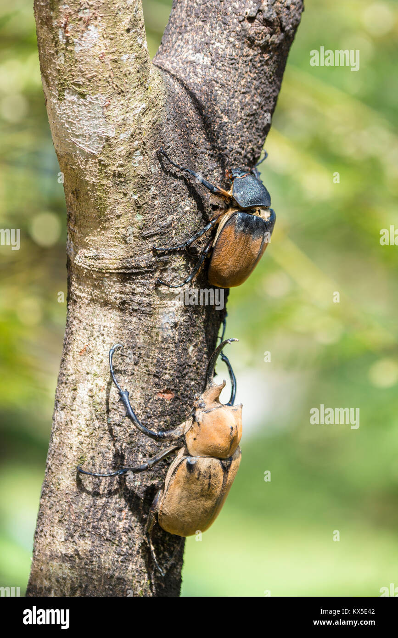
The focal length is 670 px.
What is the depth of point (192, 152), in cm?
28.4
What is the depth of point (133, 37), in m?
0.252
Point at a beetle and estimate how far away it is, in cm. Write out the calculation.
Position in the image: (192, 458)
Edges: (163, 575), (224, 324)
Apparent size = sqrt((224 - 163)^2 + (575 - 324)^2) = 258 px
True size: about 12.0 cm
Depth = focal length * true size / apparent size = 670 * 12.0 / 258 = 31.2 cm
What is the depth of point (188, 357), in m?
0.293
